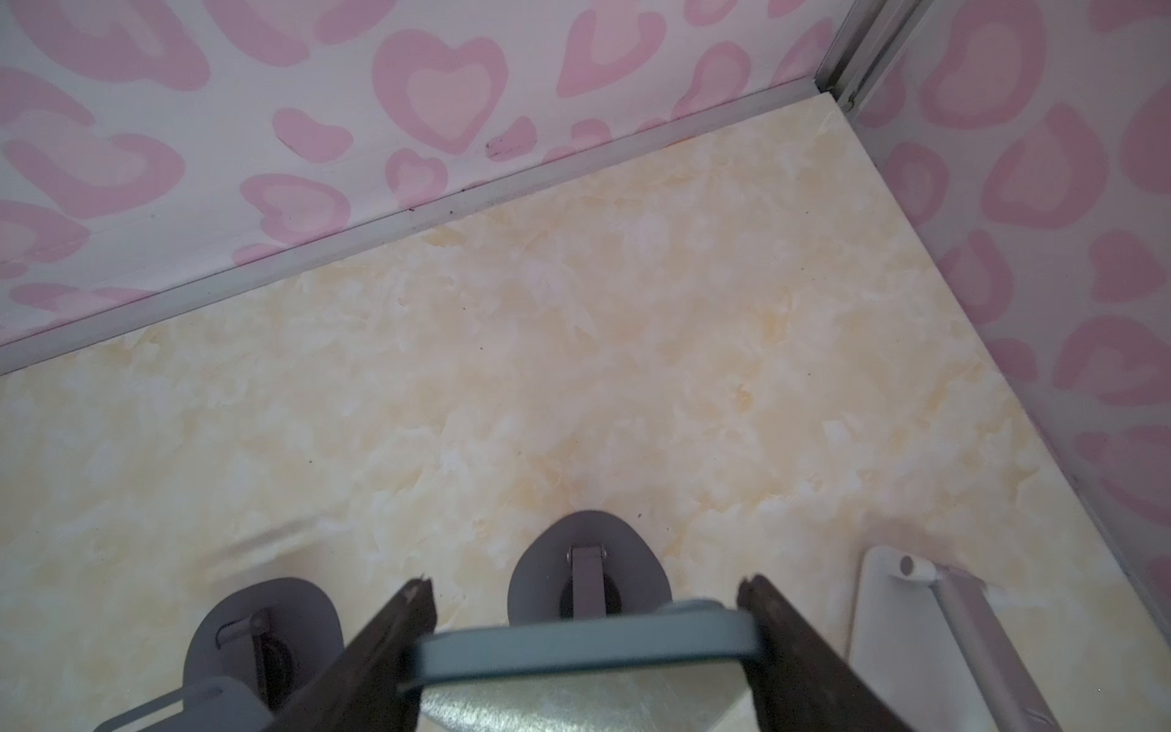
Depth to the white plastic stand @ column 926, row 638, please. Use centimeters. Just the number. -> 20.8
